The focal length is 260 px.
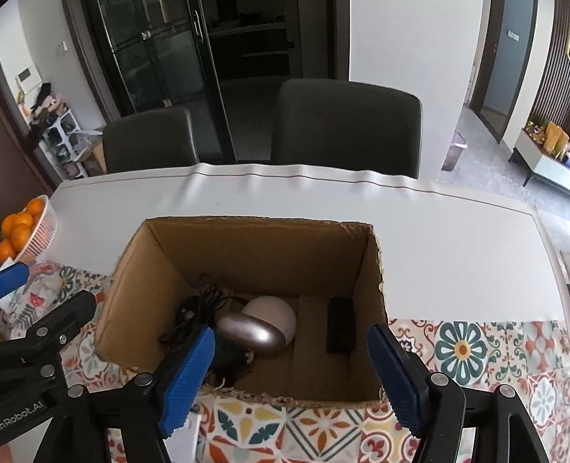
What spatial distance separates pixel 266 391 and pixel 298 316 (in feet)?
0.34

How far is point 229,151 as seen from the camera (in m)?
1.70

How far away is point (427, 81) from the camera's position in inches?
37.78

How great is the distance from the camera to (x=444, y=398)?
0.182ft

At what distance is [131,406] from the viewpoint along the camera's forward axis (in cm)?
5.6

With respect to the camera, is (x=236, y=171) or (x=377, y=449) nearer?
(x=377, y=449)

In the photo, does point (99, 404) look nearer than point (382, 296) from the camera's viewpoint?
Yes

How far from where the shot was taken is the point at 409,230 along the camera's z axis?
39.9 centimetres

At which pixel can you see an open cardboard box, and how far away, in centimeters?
[154,282], 26.9 centimeters

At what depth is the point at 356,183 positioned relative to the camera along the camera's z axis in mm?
478

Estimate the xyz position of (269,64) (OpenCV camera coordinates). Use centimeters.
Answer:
(-20.2, -213.6, 276.9)

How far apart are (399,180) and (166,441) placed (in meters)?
0.58

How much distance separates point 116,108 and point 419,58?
1.89 m

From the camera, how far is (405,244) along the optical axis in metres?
0.38

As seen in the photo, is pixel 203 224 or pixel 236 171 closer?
pixel 203 224

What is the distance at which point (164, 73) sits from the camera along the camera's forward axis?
4.149 feet

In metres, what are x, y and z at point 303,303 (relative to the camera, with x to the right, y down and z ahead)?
(0.024, 0.093, 0.321)

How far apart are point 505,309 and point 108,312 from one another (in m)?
0.53

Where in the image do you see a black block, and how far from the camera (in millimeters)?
(340, 323), 284 millimeters
